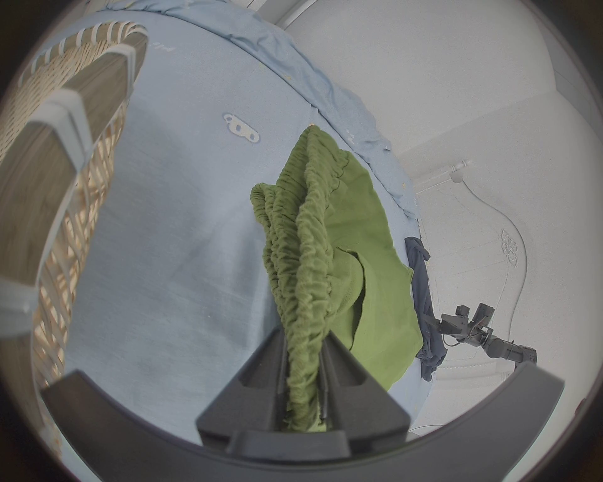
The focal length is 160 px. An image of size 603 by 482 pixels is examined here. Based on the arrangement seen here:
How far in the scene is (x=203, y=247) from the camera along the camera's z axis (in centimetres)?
10.5

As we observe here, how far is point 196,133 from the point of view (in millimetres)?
120

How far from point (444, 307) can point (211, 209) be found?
1.160 meters

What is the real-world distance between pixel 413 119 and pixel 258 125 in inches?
66.29

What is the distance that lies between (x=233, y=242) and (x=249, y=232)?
18 millimetres

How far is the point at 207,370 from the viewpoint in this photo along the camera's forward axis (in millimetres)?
79

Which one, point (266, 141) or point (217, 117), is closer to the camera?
point (217, 117)

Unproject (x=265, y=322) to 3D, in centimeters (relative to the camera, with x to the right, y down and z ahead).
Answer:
(-2.8, 6.5, 11.9)

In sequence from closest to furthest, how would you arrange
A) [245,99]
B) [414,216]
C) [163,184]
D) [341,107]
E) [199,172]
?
[163,184], [199,172], [245,99], [341,107], [414,216]

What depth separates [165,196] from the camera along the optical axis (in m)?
0.093

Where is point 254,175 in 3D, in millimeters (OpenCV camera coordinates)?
(-48, -67, 156)

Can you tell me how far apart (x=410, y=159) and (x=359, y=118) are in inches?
51.16

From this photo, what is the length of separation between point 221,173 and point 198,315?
0.117m

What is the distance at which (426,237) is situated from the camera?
0.950 metres

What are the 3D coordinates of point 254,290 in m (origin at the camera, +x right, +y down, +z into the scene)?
(-0.037, 0.039, 0.121)

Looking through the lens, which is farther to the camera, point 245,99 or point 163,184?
point 245,99

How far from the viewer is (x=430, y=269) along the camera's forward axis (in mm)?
862

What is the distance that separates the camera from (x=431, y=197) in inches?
39.20

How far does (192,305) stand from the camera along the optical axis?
0.291 feet

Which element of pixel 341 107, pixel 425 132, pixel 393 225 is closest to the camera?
pixel 341 107

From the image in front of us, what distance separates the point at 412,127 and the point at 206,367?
6.276 feet

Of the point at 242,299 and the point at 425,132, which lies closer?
the point at 242,299

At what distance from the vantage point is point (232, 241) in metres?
0.121
